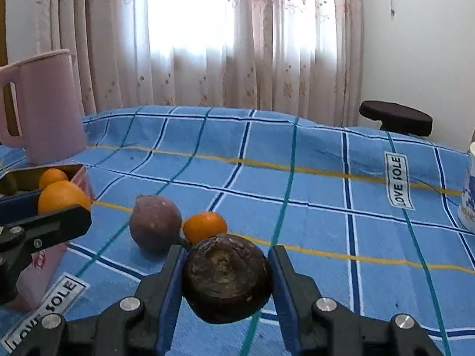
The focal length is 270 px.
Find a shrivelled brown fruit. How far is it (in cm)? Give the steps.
Location: (155, 220)
Edge pixels: (151, 250), (159, 195)
Size in the image = √((159 - 151)² + (250 - 195)²) = 56 px
True size ≈ 4.9 cm
Depth = focal length × true size / size in the image = 270 × 4.9 / 56 = 23.6 cm
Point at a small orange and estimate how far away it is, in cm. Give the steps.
Location: (201, 226)
Edge pixels: (183, 233), (224, 218)
Size in the image = √((224 - 183)² + (233 - 218)²) = 44 px
True size ≈ 3.9 cm
Depth = focal length × true size / size in the image = 270 × 3.9 / 44 = 23.9 cm
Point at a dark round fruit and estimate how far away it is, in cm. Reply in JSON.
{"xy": [225, 269], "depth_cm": 10.6}
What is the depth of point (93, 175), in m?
0.382
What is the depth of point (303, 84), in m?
1.756
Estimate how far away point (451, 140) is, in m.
1.651
